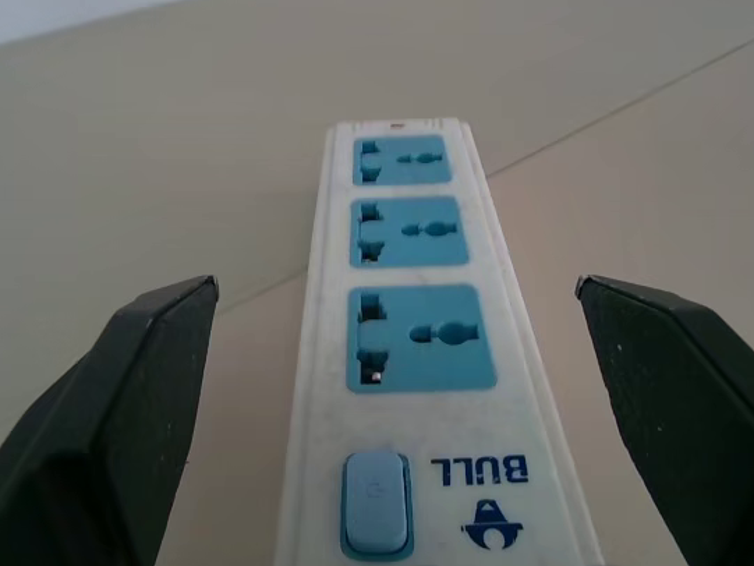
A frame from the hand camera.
Using the camera axes x right, y down, z forward, what are the x, y, z coordinates of the power strip in centimeters?
=> (1.6, 3.8, 10.1)
Suppose the camera sits at the origin with axes x right, y down, z forward. Where, in centimeters, is the blue switch?
=> (0.5, 4.6, 8.9)
